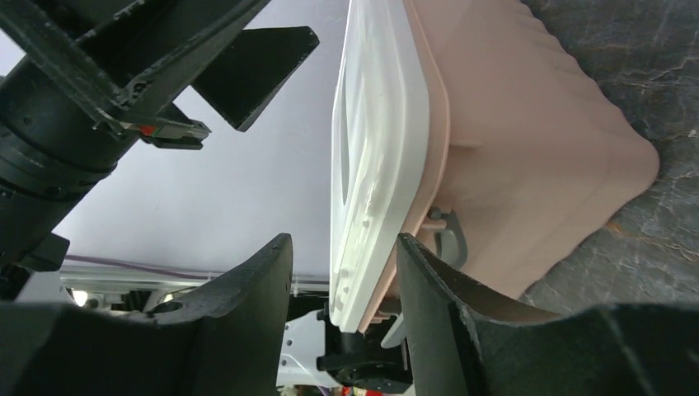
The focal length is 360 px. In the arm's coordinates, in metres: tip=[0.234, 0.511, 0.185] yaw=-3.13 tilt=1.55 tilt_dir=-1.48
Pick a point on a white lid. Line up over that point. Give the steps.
White lid: pixel (382, 99)
Where the gripper would land: (683, 270)
Offset right in the picture ≈ 0.030 m (as if seen from straight overhead; perspective puts the point's pixel left of the landing spot)
Offset up in the picture ≈ 0.055 m
Picture right, in the arm's axes = (cos(yaw), sin(yaw)) = (cos(-3.13), sin(-3.13)) = (-1.000, -0.012)
Picture up, in the arm's axes = (-sin(yaw), cos(yaw)) = (0.012, -1.000)
Move = offset right × picture right + offset up × picture up = 0.030 × (-1.000, -0.012) + 0.055 × (0.012, -1.000) = (-0.029, -0.055) m
Target = tip + move = (0.234, 0.511) + (-0.029, -0.055) = (0.205, 0.456) m
Distance to move = √((-0.029)² + (-0.055)²) = 0.062 m
Lined up before moving (within 0.02 m)? 0.062 ≥ 0.02, so no
